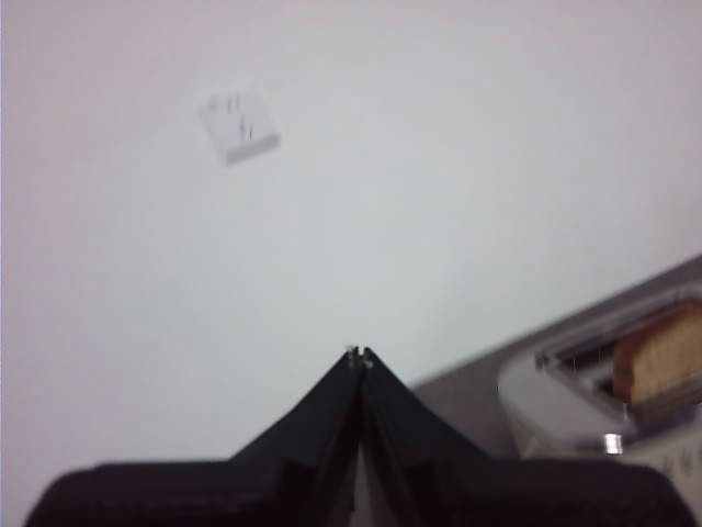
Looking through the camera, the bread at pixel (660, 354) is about thirty-four centimetres away.
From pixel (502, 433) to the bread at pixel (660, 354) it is thirty-five centimetres.
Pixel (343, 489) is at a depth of ten centimetres.
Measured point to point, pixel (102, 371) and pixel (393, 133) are fifty-seven centimetres apart.
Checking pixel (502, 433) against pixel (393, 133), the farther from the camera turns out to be pixel (393, 133).
